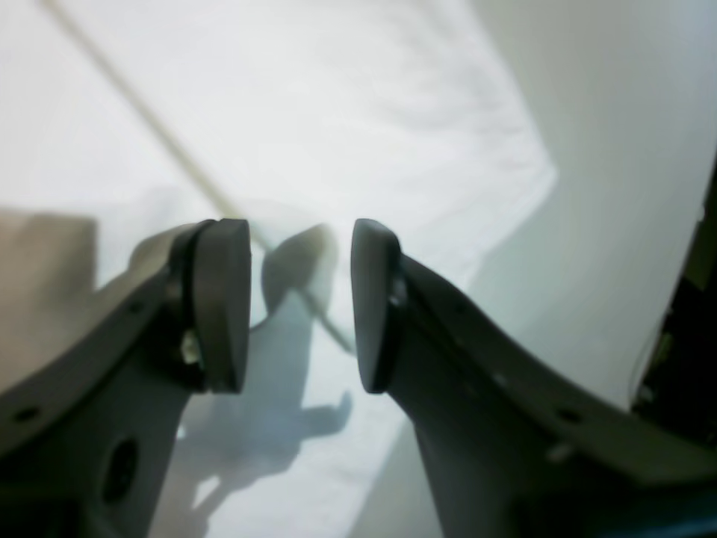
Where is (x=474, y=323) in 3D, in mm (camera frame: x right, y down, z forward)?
(21, 10, 77)

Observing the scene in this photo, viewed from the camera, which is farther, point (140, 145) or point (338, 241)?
point (338, 241)

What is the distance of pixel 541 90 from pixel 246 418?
0.23m

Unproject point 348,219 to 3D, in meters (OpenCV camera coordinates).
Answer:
(-0.005, -0.021, 0.175)

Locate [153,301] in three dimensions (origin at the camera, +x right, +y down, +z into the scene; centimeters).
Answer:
(-4.1, 0.7, 7.9)

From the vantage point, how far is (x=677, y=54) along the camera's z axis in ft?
0.98

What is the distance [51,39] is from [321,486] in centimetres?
19.9

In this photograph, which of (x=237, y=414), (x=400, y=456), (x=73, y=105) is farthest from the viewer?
(x=400, y=456)

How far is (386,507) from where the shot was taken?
219 millimetres

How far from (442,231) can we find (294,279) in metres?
0.08

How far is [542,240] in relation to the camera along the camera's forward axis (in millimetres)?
252

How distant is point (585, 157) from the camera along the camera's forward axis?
26.2cm

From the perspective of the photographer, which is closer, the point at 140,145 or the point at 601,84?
the point at 140,145

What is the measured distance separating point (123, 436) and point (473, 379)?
0.06m

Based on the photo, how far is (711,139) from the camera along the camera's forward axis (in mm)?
334

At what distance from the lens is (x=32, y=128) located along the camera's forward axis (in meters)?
0.11

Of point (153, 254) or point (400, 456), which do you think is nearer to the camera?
point (153, 254)

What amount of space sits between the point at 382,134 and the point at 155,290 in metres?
0.13

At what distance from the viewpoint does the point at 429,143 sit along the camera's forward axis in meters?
0.19

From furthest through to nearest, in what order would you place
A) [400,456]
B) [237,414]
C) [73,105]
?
[400,456]
[237,414]
[73,105]

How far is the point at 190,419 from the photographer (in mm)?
147

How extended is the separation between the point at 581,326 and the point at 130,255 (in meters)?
0.27

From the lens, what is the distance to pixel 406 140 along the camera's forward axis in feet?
0.61
